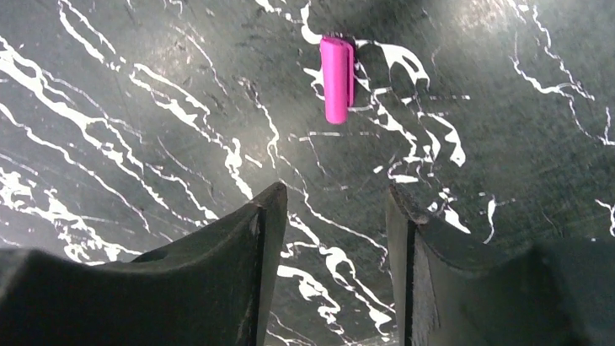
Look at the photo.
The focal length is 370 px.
Can you tell whether the small magenta pen cap at pixel column 336, row 50 is broader than 30 mm? Return a boolean.
false

What is the real-world size of the small magenta pen cap at pixel column 336, row 50 at its longest in millimeters?
41 mm

